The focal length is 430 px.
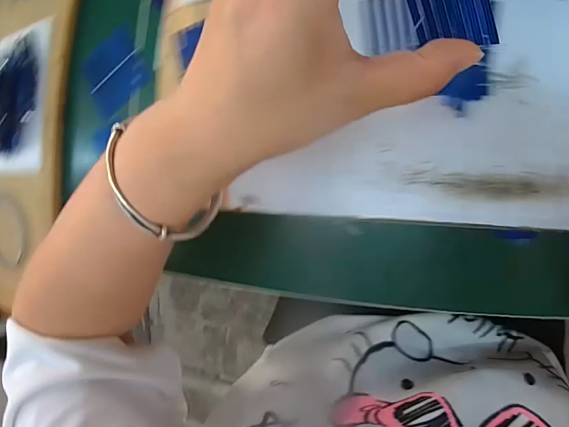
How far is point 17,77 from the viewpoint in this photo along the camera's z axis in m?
0.359

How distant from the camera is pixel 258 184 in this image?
287 millimetres

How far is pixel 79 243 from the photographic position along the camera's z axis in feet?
0.642

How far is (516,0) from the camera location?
0.214 meters

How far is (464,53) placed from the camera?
147mm

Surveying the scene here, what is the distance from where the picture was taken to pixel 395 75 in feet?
0.478

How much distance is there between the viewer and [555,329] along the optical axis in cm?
35.7

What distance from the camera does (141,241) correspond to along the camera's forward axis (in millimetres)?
192

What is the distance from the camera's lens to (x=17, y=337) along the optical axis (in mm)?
222
